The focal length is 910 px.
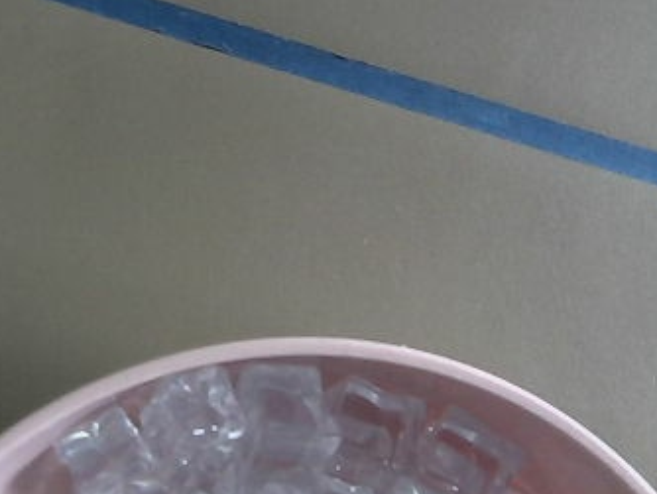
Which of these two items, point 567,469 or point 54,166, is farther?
point 54,166

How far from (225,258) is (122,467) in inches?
2.95

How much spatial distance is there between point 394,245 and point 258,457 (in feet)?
0.28

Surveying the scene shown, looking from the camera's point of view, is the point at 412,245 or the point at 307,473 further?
the point at 412,245

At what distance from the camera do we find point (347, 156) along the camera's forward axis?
279 mm

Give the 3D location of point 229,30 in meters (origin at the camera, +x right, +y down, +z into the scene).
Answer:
(-0.030, -0.066, 0.273)

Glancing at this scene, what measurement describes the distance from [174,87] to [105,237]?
0.05 meters

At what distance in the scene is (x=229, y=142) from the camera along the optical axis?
0.28m

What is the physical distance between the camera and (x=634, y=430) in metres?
0.29

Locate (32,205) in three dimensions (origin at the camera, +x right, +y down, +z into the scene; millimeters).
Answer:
(-89, -12, 270)

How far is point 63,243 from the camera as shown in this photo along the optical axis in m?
0.27

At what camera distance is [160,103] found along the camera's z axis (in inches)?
10.73

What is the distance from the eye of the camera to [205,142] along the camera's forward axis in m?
0.27

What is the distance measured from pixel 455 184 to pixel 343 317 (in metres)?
0.05

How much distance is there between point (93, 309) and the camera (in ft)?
0.90

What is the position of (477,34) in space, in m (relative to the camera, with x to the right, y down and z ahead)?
(0.046, -0.066, 0.281)

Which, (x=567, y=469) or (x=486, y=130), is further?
(x=486, y=130)

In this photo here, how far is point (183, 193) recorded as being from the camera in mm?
275

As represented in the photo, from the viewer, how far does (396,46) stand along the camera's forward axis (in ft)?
0.92

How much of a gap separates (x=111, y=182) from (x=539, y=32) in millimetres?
140

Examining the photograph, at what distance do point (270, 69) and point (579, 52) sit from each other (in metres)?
0.10
